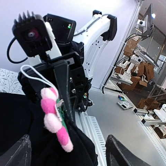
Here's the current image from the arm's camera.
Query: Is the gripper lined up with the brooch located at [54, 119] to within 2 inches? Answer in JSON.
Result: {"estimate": true}
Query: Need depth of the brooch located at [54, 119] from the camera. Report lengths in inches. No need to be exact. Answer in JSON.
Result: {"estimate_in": 4}
